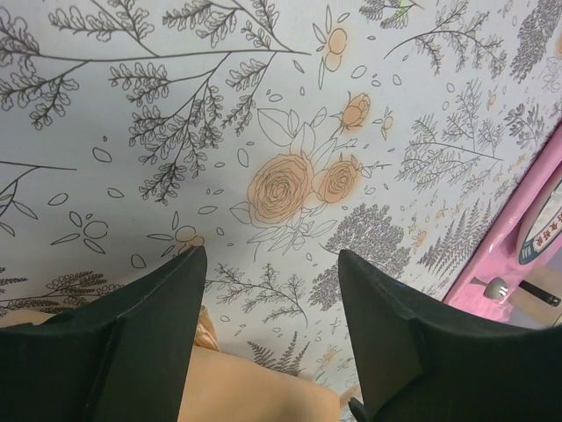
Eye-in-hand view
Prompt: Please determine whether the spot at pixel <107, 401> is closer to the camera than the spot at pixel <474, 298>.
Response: Yes

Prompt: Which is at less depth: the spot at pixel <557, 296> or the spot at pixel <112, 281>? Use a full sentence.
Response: When the spot at pixel <557, 296> and the spot at pixel <112, 281> are compared by distance to the camera, the closer is the spot at pixel <112, 281>.

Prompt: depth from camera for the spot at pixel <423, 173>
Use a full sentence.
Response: Measured from the camera, the spot at pixel <423, 173> is 246 mm away.

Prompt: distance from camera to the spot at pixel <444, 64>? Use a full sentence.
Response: Judging by eye, the spot at pixel <444, 64> is 199 mm from the camera.

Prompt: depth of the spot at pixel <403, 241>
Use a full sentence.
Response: Relative to the camera, the spot at pixel <403, 241> sits at a depth of 281 mm.

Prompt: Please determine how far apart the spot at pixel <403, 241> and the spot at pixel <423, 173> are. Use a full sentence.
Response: The Euclidean distance from the spot at pixel <403, 241> to the spot at pixel <423, 173> measures 62 mm.

